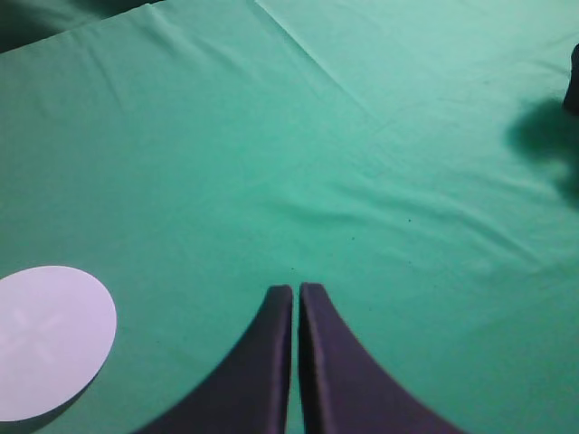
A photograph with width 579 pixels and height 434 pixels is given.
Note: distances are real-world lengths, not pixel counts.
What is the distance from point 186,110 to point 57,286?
22.7cm

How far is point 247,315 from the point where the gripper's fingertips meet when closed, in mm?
238

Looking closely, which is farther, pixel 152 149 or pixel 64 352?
pixel 152 149

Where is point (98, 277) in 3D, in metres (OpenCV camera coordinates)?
(-0.161, 0.064, 0.375)

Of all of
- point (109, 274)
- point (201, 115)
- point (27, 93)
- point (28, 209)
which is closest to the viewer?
point (109, 274)

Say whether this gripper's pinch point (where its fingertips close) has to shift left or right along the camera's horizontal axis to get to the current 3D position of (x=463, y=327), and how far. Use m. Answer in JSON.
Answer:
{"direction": "right", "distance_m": 0.128}

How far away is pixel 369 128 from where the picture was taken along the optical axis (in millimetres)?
465

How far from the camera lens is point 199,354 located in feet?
1.090

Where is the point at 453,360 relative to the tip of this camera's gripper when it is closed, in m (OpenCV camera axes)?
(0.115, 0.083, 0.201)

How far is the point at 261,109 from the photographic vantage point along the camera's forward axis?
49.1cm

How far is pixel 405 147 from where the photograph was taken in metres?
0.447

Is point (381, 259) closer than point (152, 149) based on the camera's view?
Yes

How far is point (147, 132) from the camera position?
0.478 metres

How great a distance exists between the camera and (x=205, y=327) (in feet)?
1.130

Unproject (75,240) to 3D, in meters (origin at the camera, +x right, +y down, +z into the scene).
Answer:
(-0.190, 0.035, 0.399)

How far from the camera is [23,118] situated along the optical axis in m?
0.499

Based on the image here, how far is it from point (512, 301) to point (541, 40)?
0.361m

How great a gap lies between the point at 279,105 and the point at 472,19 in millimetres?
289

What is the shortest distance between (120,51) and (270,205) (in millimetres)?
318

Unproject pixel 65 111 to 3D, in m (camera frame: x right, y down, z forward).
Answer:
(-0.251, -0.100, 0.503)

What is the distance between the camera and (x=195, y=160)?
450mm

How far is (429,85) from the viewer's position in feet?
1.646

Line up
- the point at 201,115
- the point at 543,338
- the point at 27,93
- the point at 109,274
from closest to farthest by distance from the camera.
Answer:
1. the point at 543,338
2. the point at 109,274
3. the point at 201,115
4. the point at 27,93

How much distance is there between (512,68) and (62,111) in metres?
0.511

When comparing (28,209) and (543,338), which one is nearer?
(543,338)

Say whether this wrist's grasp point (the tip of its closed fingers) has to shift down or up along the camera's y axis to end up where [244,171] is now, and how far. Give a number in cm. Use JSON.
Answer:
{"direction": "up", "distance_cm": 6.1}

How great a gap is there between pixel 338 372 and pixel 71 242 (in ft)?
1.240
